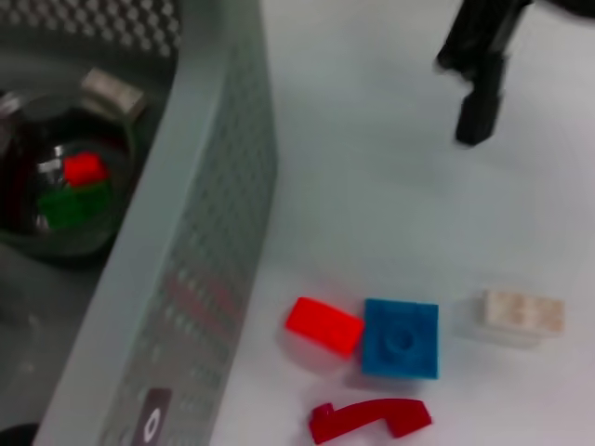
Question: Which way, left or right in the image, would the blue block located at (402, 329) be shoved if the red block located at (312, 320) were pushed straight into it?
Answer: right

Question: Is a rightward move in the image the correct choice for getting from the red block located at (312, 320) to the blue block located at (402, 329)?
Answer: yes

